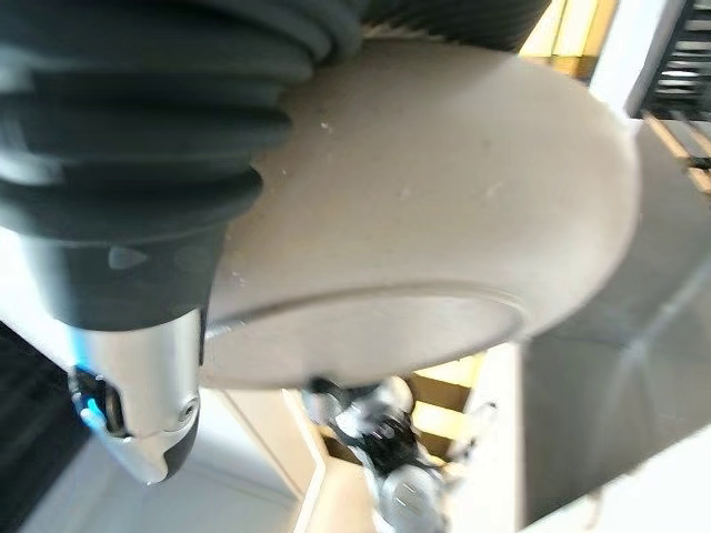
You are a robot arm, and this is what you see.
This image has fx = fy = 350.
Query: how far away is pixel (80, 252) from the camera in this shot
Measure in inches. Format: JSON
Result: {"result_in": 2.9}
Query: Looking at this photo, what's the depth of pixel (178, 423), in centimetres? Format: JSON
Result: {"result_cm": 13.2}
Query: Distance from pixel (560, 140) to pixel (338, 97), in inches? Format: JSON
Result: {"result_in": 3.8}
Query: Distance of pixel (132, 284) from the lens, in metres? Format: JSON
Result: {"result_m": 0.083}
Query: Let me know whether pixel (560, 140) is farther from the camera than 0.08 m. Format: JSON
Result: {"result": true}
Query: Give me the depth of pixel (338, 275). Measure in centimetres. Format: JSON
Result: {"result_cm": 15.6}
